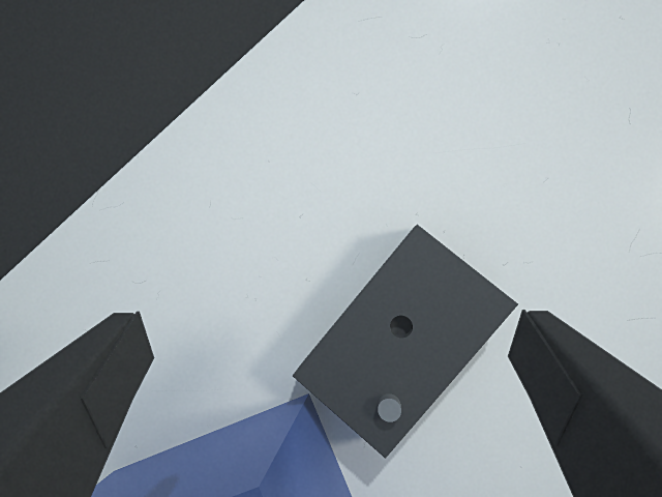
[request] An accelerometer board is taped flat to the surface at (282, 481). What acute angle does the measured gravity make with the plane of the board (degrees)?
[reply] 0
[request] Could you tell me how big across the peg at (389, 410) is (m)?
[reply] 0.010
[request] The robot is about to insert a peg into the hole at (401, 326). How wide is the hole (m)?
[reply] 0.010
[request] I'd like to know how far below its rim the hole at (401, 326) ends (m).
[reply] 0.006
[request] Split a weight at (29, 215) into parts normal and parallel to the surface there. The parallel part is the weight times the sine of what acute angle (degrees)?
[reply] 0
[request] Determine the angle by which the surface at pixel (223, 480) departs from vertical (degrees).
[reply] 0
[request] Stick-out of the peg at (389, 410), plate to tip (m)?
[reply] 0.006
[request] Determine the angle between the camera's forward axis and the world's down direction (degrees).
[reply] 8
